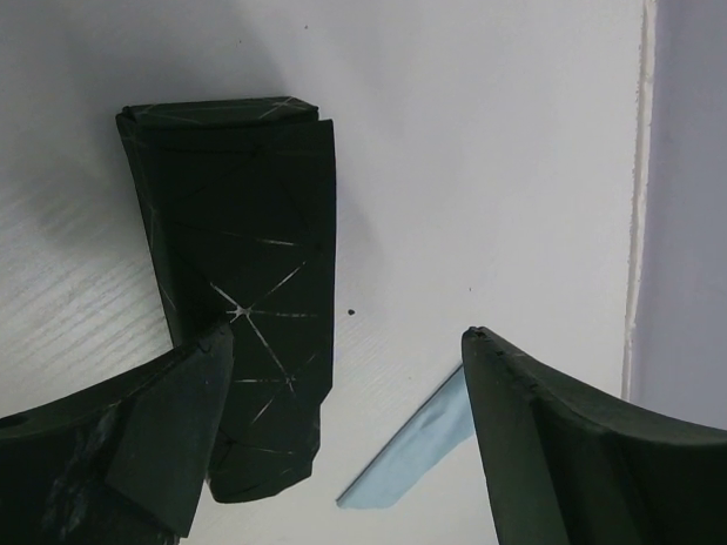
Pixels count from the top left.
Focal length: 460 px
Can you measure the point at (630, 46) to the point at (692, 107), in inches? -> 2.6 in
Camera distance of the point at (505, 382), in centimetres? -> 10.2 cm
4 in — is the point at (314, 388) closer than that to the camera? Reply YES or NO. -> NO
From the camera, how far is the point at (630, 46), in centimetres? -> 22.5 cm
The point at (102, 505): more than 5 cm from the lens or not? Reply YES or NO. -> YES
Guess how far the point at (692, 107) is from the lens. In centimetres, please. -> 25.9 cm
